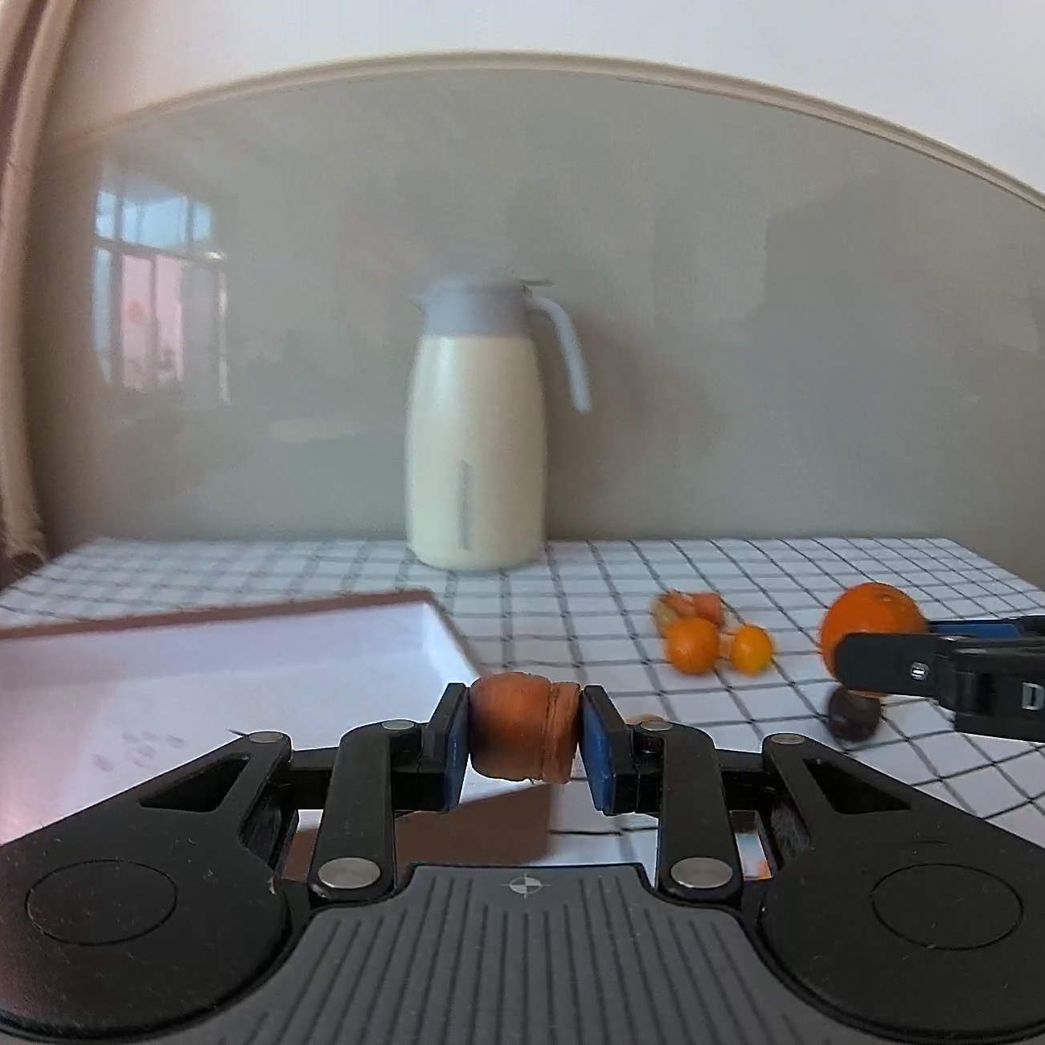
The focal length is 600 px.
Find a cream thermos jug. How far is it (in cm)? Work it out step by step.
Location: (475, 422)
Opposite edges: (486, 569), (508, 280)
Apparent span = √((508 - 486)² + (569 - 280)²) = 290 px
Actual span ≈ 27.0 cm
Distance = focal length × actual span / apparent span = 600 × 27.0 / 290 = 55.9 cm
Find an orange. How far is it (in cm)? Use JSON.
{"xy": [868, 608], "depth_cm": 18.9}
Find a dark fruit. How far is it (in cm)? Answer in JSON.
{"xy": [854, 716], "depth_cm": 30.6}
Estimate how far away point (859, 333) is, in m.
0.630
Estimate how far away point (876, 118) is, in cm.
53.4
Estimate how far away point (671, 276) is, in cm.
60.5
